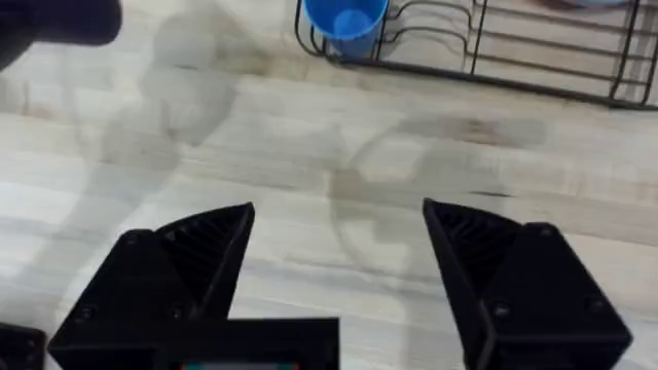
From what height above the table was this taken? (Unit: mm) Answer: around 466 millimeters
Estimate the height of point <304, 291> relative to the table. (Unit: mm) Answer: around 0 millimeters
